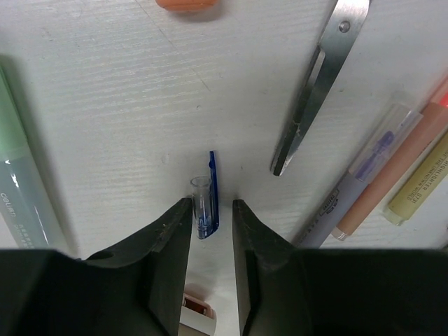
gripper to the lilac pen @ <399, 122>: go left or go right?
right

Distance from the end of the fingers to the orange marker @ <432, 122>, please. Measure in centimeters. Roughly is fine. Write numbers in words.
eleven centimetres

